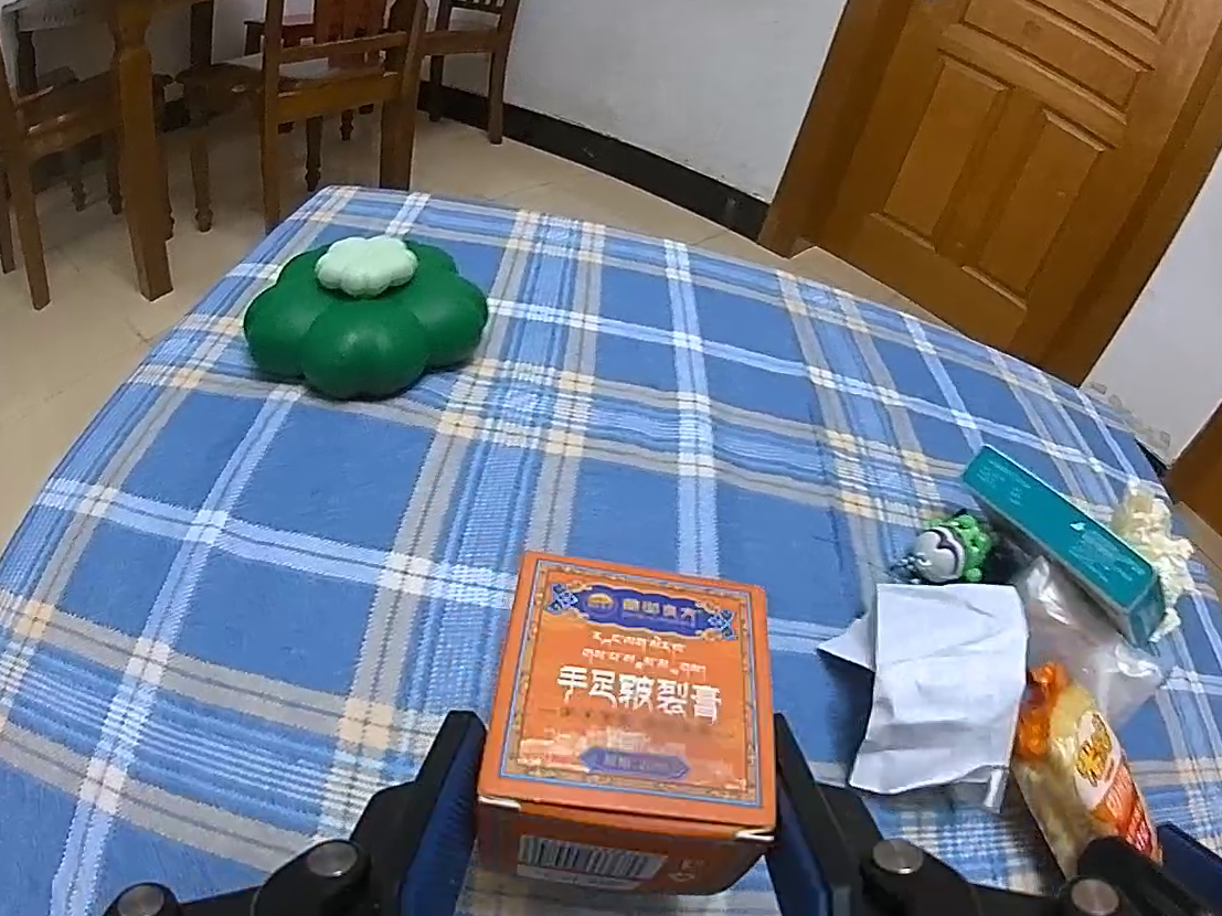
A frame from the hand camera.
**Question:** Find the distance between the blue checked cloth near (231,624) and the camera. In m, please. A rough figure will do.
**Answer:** About 0.16 m.

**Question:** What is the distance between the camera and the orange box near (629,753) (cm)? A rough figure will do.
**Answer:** About 10 cm.

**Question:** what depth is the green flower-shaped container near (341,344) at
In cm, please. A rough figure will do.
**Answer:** About 21 cm.

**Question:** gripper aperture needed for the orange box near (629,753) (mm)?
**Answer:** About 44 mm.

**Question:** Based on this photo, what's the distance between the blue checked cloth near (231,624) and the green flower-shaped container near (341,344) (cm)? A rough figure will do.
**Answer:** About 10 cm.

